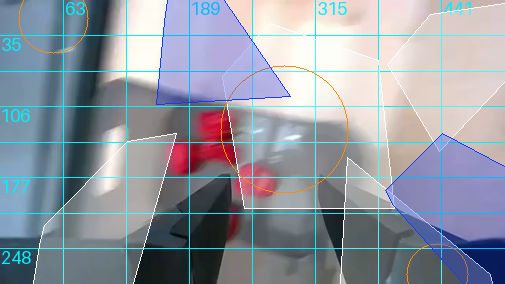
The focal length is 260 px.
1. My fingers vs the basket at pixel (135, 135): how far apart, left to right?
Left 13.8 cm.
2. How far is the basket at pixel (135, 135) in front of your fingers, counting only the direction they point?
~16.2 cm.
